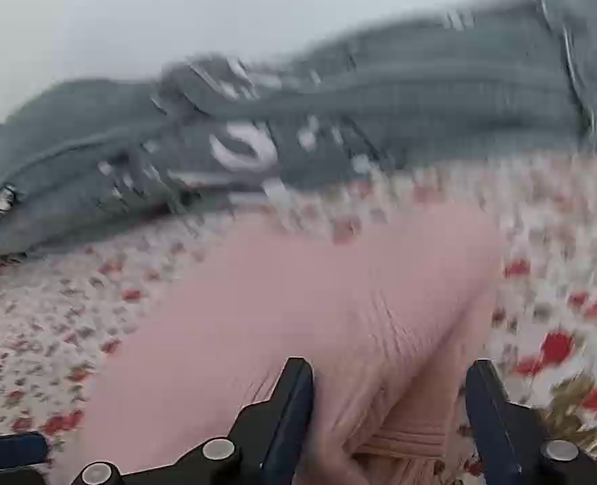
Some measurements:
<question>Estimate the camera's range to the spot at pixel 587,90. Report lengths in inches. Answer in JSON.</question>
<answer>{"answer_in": 15.1}</answer>
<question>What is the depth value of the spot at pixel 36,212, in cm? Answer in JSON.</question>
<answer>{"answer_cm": 66.0}</answer>
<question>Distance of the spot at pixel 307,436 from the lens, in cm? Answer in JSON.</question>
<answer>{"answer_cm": 9.9}</answer>
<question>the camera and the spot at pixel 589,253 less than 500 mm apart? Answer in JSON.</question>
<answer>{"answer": true}</answer>
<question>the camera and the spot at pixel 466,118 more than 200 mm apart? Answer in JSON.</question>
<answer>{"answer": true}</answer>
